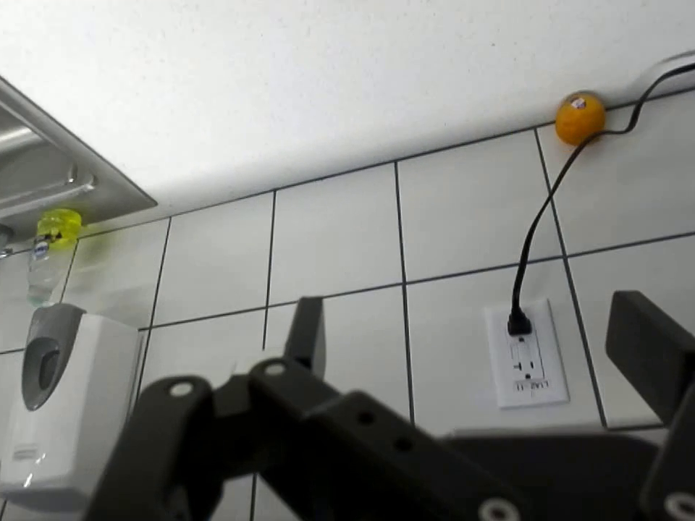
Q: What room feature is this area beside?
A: A sink and countertop
Q: In terms of depth, which comes first from the camera: the point at x=680, y=446 or the outlet near x=529, y=354?
A: point at x=680, y=446
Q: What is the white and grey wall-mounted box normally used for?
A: Dispensing soap or sanitizer
Q: The point at x=537, y=37 and the point at x=510, y=137: how much farther off is the second one in inches? Leave out the unit.
A: 5.4
Q: Between the point at x=355, y=154 and the point at x=594, y=121, which is nearer the lens?
A: point at x=594, y=121
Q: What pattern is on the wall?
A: The wall has a grid of pale tiles with dark grout lines.
